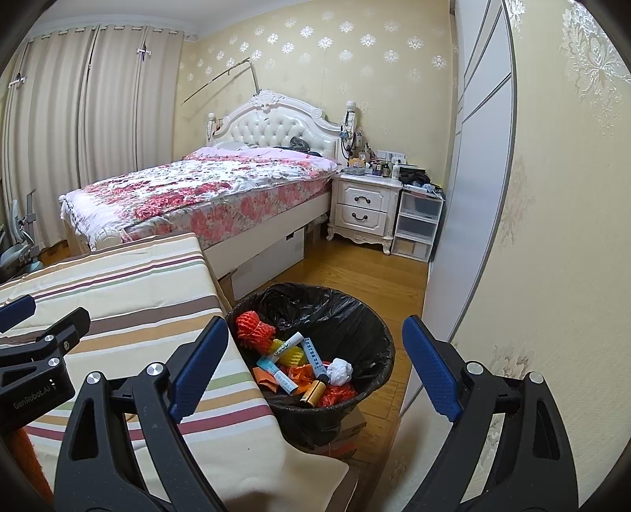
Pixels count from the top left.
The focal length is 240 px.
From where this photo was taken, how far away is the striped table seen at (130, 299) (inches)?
11.0

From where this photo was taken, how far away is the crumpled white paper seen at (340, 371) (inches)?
13.9

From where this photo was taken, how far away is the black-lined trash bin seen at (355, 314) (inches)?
16.9

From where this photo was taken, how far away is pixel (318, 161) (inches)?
66.9

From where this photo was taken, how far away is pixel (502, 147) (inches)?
13.1

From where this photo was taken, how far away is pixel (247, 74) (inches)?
85.0

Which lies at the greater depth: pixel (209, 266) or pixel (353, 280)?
pixel (353, 280)

